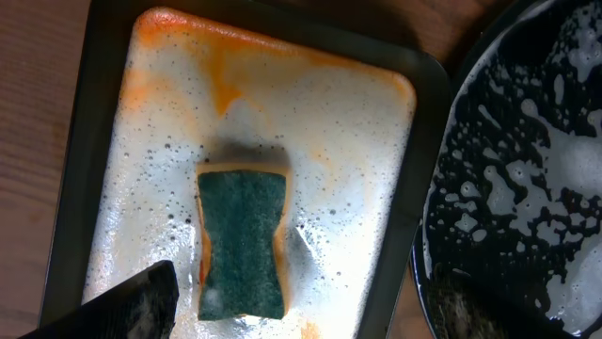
Operator: Does reaching the green-topped sponge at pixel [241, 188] mean moving the hand left or right?
Robot: Left
Operator: Along the tool's pointing axis, how far past the tip is the green-topped sponge?
Robot: 2.9 inches
